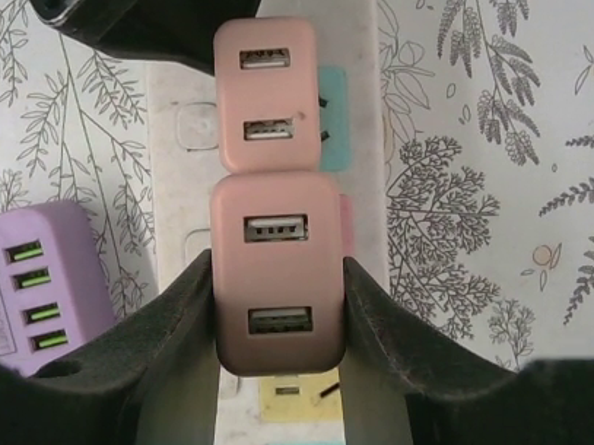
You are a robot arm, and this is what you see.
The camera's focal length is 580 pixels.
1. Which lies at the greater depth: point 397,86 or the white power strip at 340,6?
Point 397,86
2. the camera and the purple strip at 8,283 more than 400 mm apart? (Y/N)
N
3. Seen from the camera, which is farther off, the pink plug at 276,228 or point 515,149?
Point 515,149
